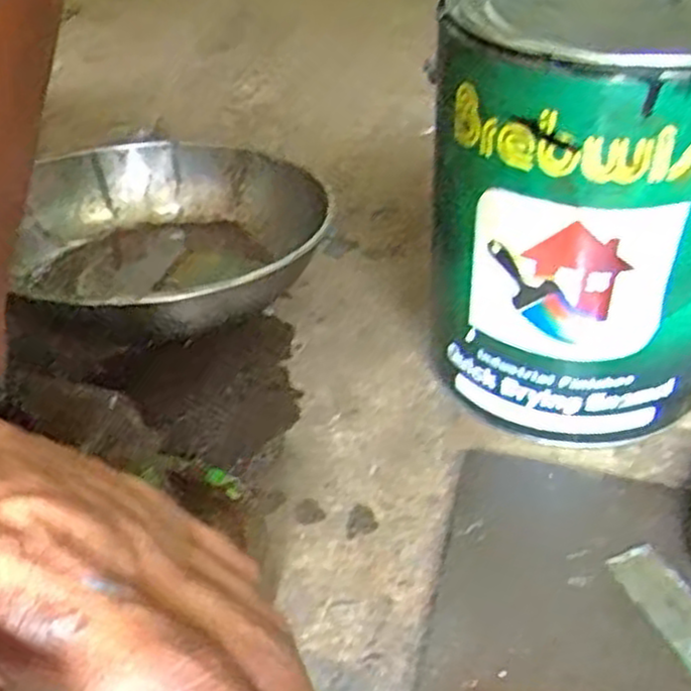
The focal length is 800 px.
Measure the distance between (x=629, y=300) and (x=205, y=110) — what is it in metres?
0.681

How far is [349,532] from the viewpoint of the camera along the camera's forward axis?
1.290ft

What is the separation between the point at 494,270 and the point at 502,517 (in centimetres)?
11.9

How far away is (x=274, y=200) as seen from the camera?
2.051ft

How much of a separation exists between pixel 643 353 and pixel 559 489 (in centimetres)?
7.9

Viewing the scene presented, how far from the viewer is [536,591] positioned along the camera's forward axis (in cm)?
34.8

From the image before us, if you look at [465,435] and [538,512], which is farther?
[465,435]

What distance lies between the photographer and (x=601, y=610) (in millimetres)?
340

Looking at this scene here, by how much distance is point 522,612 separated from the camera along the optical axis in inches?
13.37

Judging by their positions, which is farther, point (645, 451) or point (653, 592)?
point (645, 451)

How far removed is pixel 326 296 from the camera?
56.7 centimetres

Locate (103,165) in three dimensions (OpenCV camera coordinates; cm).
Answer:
(-19.5, -14.5, 65.1)

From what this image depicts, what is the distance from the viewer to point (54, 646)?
14.6 cm

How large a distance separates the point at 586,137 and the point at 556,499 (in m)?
0.174

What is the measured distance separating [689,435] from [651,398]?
0.043 m

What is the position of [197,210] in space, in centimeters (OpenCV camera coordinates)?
(-12.2, -11.2, 66.4)

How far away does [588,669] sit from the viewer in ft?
1.042

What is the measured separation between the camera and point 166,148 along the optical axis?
25.73 inches

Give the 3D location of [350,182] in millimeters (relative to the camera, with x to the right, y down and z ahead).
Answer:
(5, -152, 747)

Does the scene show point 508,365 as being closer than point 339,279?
Yes

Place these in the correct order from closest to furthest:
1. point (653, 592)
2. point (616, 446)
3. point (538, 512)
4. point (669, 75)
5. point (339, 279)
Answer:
point (669, 75)
point (653, 592)
point (538, 512)
point (616, 446)
point (339, 279)

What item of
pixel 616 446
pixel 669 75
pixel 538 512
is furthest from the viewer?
pixel 616 446

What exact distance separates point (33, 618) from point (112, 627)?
0.051 feet
